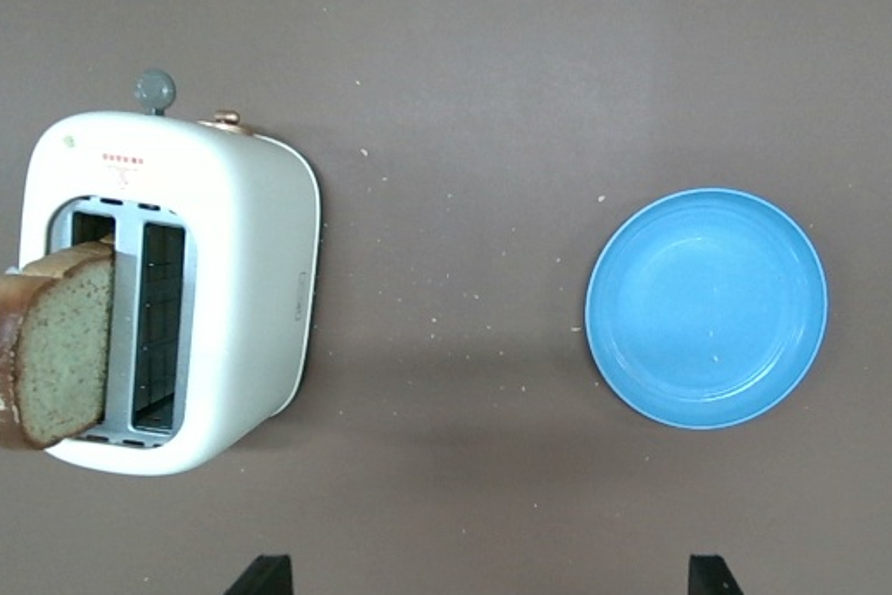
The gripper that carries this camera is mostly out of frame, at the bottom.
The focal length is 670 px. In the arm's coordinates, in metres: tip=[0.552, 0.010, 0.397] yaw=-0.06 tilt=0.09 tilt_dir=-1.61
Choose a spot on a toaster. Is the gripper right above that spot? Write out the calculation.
Toaster: pixel (206, 204)
Going straight down, the gripper lands at: (522, 302)
Gap right in the image ~ -0.181 m
Gap up in the image ~ 0.087 m
Image right, in the arm's axes = (cos(yaw), sin(yaw)) = (cos(-0.06), sin(-0.06)) = (0.998, -0.060)
Image up, in the arm's axes = (-sin(yaw), cos(yaw)) = (0.060, 0.998)
Move = gap right * image right + gap up * image up = -0.181 * (0.998, -0.060) + 0.087 * (0.060, 0.998) = (-0.175, 0.098) m
New position = tip + move = (0.552, 0.010) + (-0.175, 0.098) = (0.377, 0.108) m
Distance to move = sqrt((-0.175)**2 + 0.098**2) = 0.201 m
Lined up (within 0.02 m)? 0.201 >= 0.02, so no
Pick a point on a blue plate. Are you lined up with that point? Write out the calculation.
Blue plate: pixel (708, 299)
Going straight down, the gripper lands at: (522, 302)
Gap right in the image ~ 0.155 m
Gap up in the image ~ 0.001 m
Image right, in the arm's axes = (cos(yaw), sin(yaw)) = (cos(-0.06), sin(-0.06)) = (0.998, -0.060)
Image up, in the arm's axes = (-sin(yaw), cos(yaw)) = (0.060, 0.998)
Move = gap right * image right + gap up * image up = 0.155 * (0.998, -0.060) + 0.001 * (0.060, 0.998) = (0.155, -0.008) m
New position = tip + move = (0.552, 0.010) + (0.155, -0.008) = (0.707, 0.002) m
Distance to move = sqrt(0.155**2 + (-0.008)**2) = 0.155 m
Lined up (within 0.02 m)? 0.155 >= 0.02, so no
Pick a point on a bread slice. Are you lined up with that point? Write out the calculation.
Bread slice: pixel (43, 321)
Going straight down, the gripper lands at: (522, 302)
Gap right in the image ~ -0.243 m
Gap up in the image ~ 0.029 m, after correcting for the viewing angle (in raw pixels, the point is below the landing spot)
Image right, in the arm's axes = (cos(yaw), sin(yaw)) = (cos(-0.06), sin(-0.06)) = (0.998, -0.060)
Image up, in the arm's axes = (-sin(yaw), cos(yaw)) = (0.060, 0.998)
Move = gap right * image right + gap up * image up = -0.243 * (0.998, -0.060) + 0.029 * (0.060, 0.998) = (-0.241, 0.044) m
New position = tip + move = (0.552, 0.010) + (-0.241, 0.044) = (0.311, 0.054) m
Distance to move = sqrt((-0.241)**2 + 0.044**2) = 0.245 m
Lined up (within 0.02 m)? 0.245 >= 0.02, so no
